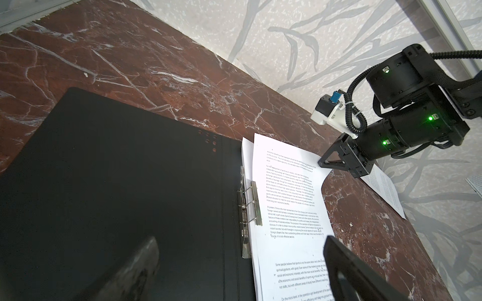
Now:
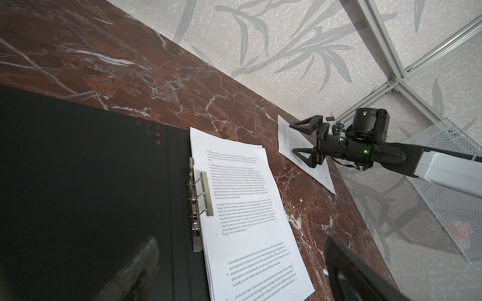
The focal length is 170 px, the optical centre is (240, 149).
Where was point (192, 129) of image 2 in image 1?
[244, 138]
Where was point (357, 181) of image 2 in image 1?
[422, 212]
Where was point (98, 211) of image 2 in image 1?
[168, 205]
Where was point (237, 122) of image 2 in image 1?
[283, 135]
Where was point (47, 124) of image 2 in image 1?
[137, 130]
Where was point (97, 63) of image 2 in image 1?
[171, 82]
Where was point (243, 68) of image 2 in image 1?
[290, 83]
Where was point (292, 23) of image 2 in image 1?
[345, 38]
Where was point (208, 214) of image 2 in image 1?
[257, 223]
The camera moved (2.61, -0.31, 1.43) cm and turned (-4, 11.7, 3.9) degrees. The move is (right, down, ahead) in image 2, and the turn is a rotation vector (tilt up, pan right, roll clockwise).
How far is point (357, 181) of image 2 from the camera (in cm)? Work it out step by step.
Match in image 1: (422, 212)
Lens distortion: small
Without the rotation = (422, 212) rotated by (4, -11.7, -3.9) degrees = (360, 181)
Disparity in x = 360 - 357 = 3 px, too small to triangulate
Estimated depth ~ 76.9 cm
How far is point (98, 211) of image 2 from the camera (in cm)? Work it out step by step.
Match in image 1: (168, 205)
Lens distortion: small
Without the rotation = (168, 205) rotated by (4, -11.7, -3.9) degrees = (129, 204)
Disparity in x = 129 - 98 = 31 px
Pixels from centre = 129 - 240 = -111 px
Depth = (focal length * move right - pixels from centre * move ahead) / disparity = (170 * 2.61 - (-111) * 1.43) / 31 = (443.7 - (-158.73)) / 31 = 602.43 / 31 = 19.4 cm
